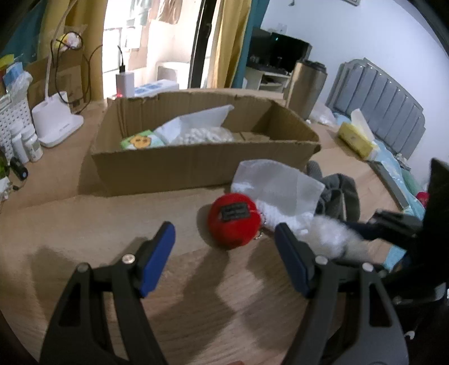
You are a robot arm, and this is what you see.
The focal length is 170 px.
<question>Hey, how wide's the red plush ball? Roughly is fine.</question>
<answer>0.05m</answer>
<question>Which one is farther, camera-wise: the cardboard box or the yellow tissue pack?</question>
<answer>the yellow tissue pack</answer>
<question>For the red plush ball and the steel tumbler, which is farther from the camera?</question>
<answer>the steel tumbler</answer>
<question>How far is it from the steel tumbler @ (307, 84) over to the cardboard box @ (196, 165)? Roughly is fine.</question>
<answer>0.36m</answer>
